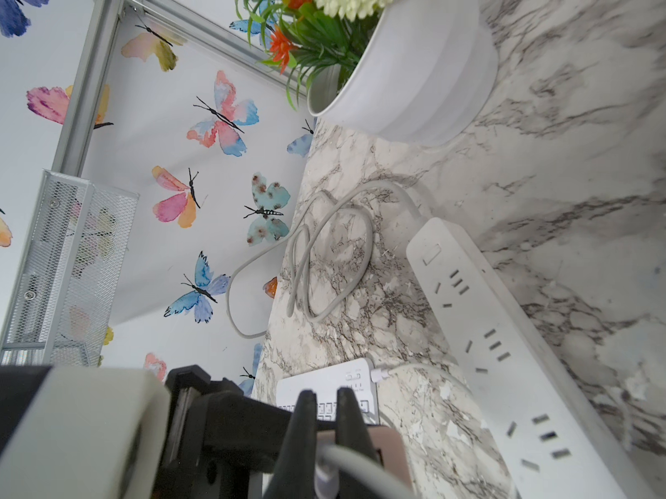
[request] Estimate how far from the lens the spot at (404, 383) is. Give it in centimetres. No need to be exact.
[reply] Looks like 24 cm.
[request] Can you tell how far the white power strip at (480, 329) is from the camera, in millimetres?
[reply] The camera is 168 mm from the white power strip at (480, 329).
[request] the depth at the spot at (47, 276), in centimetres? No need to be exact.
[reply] The depth is 44 cm.
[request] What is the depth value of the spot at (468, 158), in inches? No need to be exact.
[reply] Somewhere near 9 in.
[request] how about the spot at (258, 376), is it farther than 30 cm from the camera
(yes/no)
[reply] yes
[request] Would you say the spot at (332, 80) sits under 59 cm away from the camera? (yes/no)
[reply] yes
